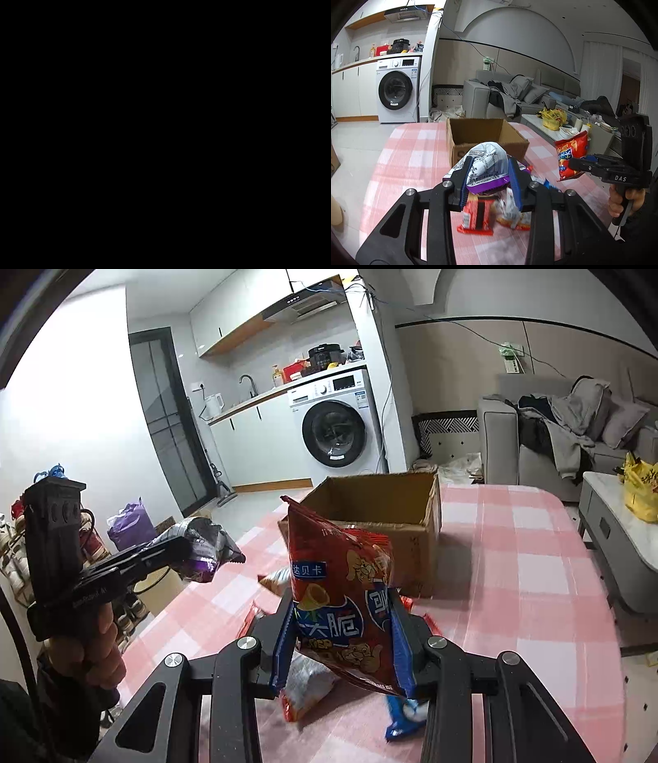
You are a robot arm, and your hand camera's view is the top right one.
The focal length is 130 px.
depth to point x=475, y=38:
2.46 meters
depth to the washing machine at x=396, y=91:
1.71 meters
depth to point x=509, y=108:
2.20 meters
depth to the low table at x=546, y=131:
1.41 meters
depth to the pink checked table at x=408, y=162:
0.43 meters
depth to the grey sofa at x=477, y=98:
1.81 meters
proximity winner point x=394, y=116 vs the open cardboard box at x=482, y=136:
The open cardboard box at x=482, y=136
